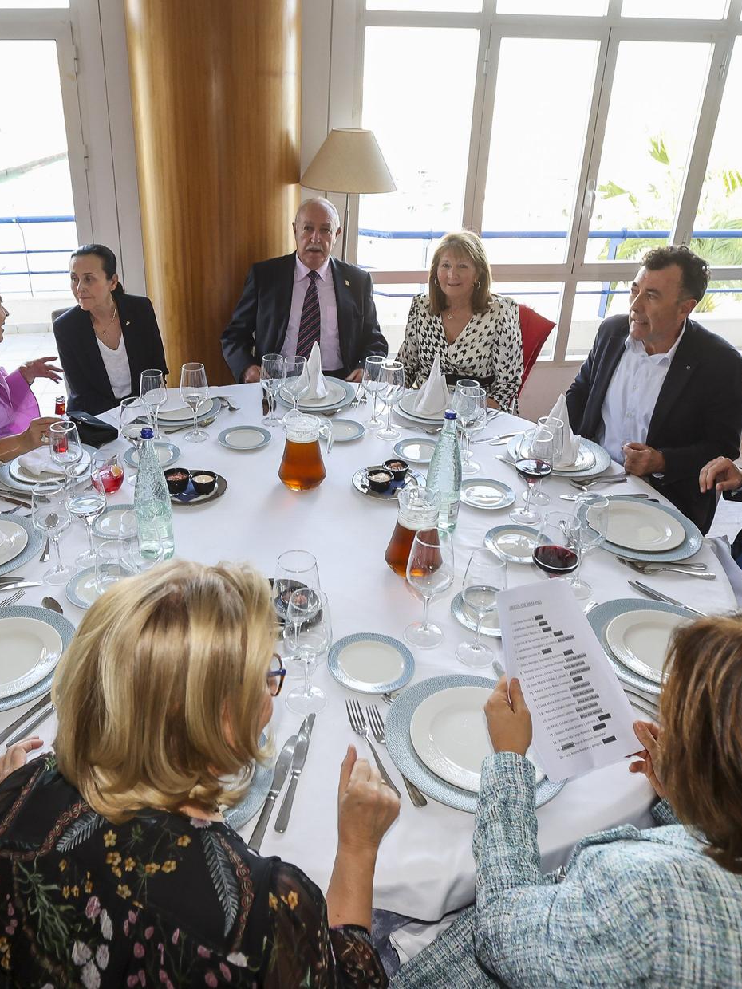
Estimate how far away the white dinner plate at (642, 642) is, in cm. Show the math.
Endpoints: (606, 626), (667, 655)
True span ≈ 13.6 cm
Apparent span = sqrt((667 - 606)^2 + (655 - 626)^2) = 68 px
Focal length ≈ 720 px
Depth = focal length * true span / apparent span = 720 * 13.6 / 68 = 144.0 cm
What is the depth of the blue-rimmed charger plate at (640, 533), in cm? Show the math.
Endpoints: (576, 515), (702, 538)
True span ≈ 30.5 cm
Apparent span = sqrt((702 - 576)^2 + (538 - 515)^2) = 128 px
Depth = focal length * true span / apparent span = 720 * 30.5 / 128 = 171.6 cm
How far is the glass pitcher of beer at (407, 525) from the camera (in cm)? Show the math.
Endpoints: (422, 486), (403, 578)
True span ≈ 21.1 cm
Apparent span = sqrt((422 - 403)^2 + (578 - 486)^2) = 94 px
Depth = focal length * true span / apparent span = 720 * 21.1 / 94 = 161.6 cm
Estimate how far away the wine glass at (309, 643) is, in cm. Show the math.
Endpoints: (305, 586), (309, 714)
True span ≈ 23.6 cm
Apparent span = sqrt((309 - 305)^2 + (714 - 586)^2) = 128 px
Depth = focal length * true span / apparent span = 720 * 23.6 / 128 = 132.8 cm
